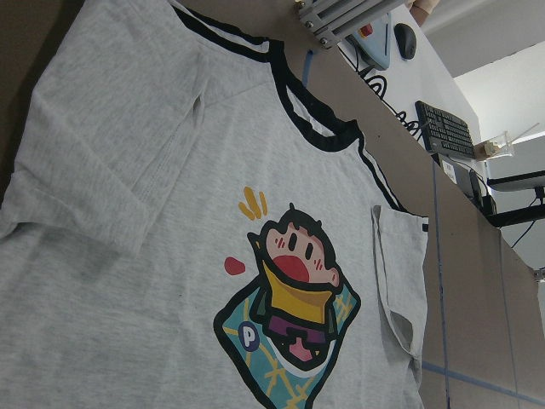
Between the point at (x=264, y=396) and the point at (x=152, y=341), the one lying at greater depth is the point at (x=264, y=396).
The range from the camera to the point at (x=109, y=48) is 0.294 meters.
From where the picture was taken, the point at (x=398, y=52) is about 1.115 meters away.
